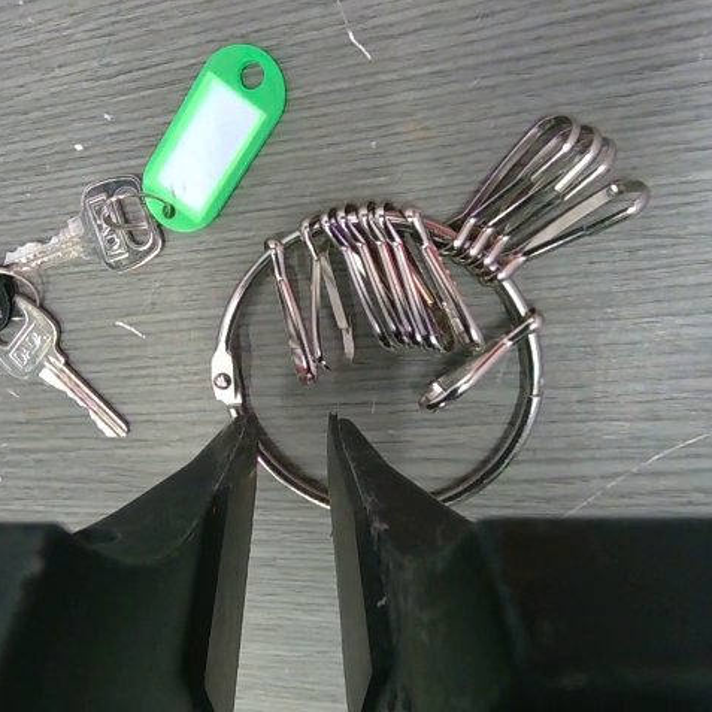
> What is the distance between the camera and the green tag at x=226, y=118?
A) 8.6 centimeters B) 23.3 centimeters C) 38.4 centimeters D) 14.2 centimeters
D
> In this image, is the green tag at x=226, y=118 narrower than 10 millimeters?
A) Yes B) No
B
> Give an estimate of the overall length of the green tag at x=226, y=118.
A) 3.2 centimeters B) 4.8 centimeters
B
